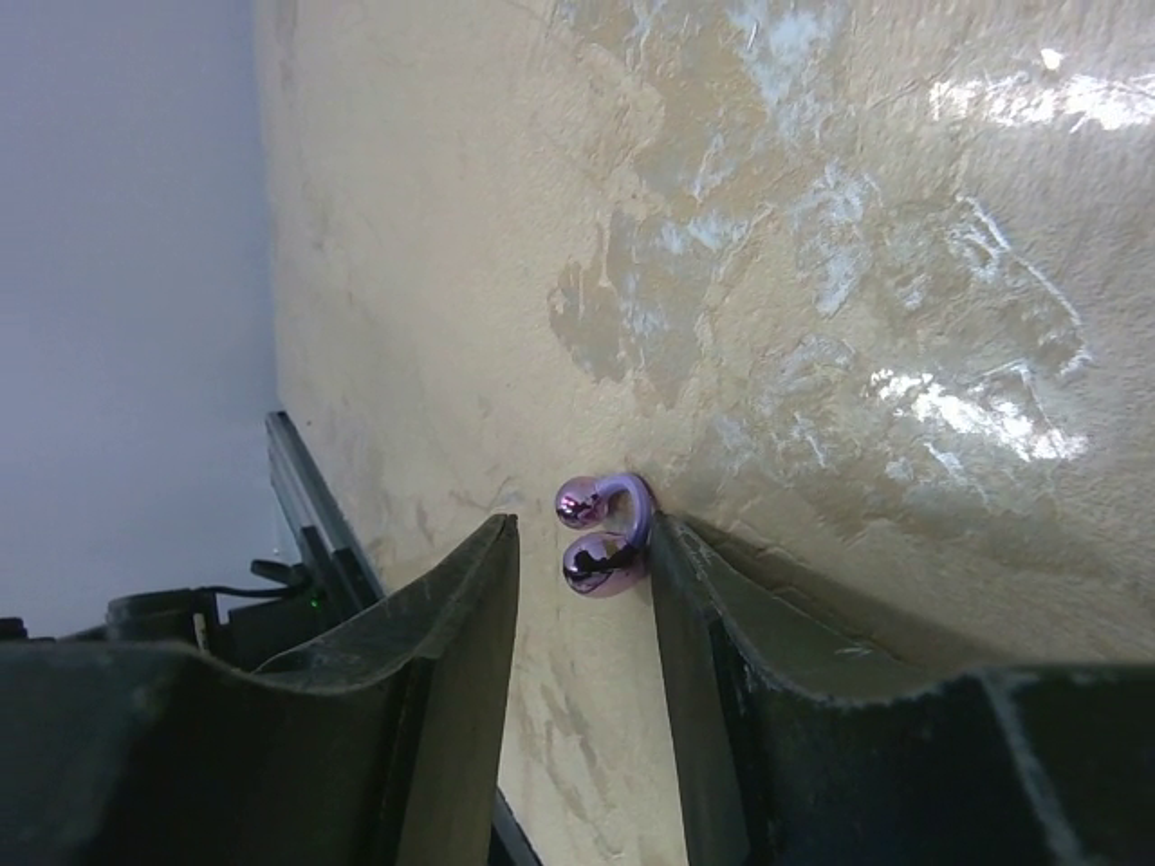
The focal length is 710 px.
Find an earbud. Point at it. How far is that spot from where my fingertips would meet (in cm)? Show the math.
Where the fingertips would meet: pixel (585, 529), depth ≈ 14.9 cm
Earbud: pixel (603, 563), depth ≈ 15.1 cm
Ahead = object depth - fingertip depth = 15.1 - 14.9 = 0.2 cm
Right of the fingertips ≈ 0.4 cm
Down from the fingertips ≈ 0.7 cm
Total distance = √(ahead² + right² + down²) = √(0.2² + 0.4² + 0.7²) = 0.8 cm
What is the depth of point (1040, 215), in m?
0.08
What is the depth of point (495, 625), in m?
0.11
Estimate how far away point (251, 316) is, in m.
0.63
